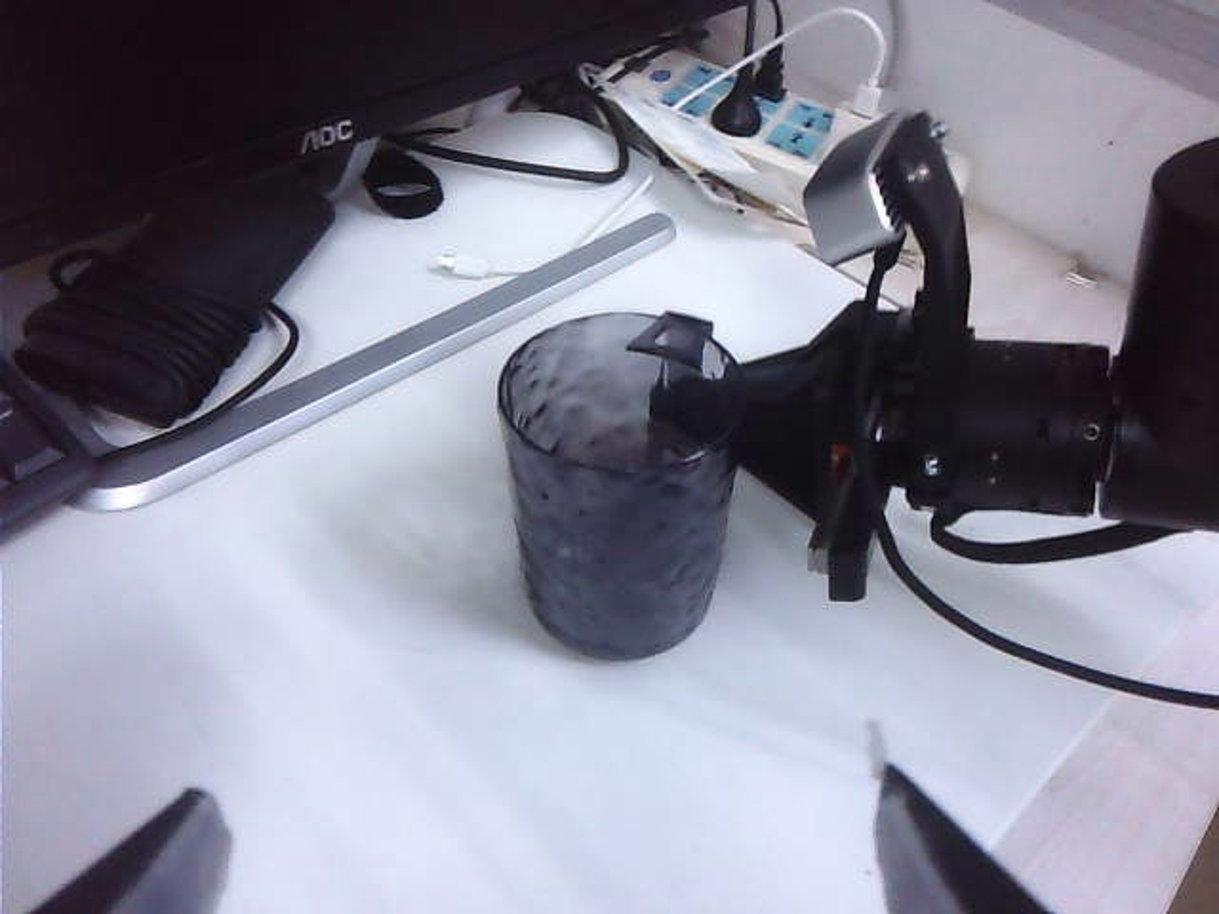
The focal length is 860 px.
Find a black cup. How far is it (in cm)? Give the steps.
Pixel: (619, 404)
Endpoints: (620, 315), (620, 657)
Apparent size = 657 - 315 = 342 px
Real size ≈ 11.8 cm
Distance from the camera = focal length · real size / apparent size = 860 · 11.8 / 342 = 29.7 cm
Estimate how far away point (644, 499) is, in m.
0.245
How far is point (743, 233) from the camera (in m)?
0.496
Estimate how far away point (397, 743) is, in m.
0.286
